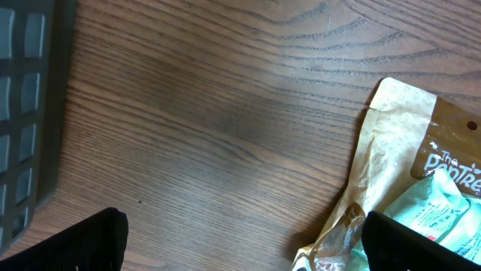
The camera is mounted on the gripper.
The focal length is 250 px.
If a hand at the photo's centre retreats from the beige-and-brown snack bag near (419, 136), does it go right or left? Left.
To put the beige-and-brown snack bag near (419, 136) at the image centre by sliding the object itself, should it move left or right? Left.
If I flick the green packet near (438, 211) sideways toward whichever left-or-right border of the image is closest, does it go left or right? Right.
